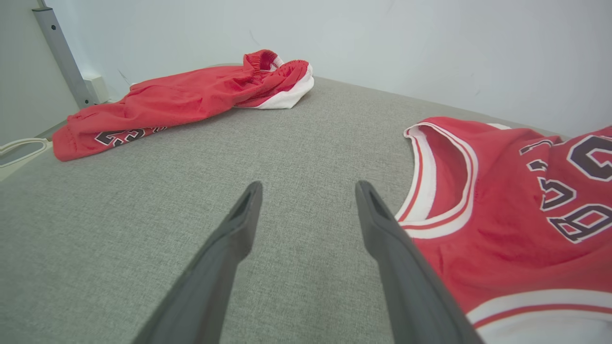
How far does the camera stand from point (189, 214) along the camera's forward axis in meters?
0.187

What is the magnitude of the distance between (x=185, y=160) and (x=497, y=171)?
315 mm

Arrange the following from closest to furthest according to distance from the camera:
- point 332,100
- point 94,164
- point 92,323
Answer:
point 92,323 < point 94,164 < point 332,100

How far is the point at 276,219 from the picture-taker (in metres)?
0.190

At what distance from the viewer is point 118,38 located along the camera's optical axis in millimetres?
659

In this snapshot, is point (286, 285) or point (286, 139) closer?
point (286, 285)

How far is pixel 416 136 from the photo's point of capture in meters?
0.282

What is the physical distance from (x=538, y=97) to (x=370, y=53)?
0.421m

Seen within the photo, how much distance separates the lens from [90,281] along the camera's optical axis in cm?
15.2

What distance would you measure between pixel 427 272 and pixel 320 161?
18.0 centimetres

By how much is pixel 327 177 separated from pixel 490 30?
0.563 meters

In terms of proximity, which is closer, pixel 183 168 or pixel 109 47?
pixel 183 168

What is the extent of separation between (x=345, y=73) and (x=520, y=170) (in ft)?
1.557

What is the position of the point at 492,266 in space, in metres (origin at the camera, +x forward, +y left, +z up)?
(0.162, -0.133, -0.061)

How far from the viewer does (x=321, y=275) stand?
0.542 ft

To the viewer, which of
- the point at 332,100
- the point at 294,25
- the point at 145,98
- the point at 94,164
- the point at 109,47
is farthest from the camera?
the point at 109,47

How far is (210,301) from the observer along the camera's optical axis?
0.062 m

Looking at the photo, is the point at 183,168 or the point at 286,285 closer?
the point at 286,285

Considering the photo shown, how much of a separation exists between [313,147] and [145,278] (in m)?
0.186

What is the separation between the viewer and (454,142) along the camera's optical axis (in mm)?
245

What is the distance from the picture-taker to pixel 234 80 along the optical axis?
0.973 ft

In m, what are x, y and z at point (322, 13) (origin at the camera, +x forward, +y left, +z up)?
(0.530, -0.035, 0.396)

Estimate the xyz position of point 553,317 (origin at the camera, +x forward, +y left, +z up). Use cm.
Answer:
(13.9, -16.0, -8.8)
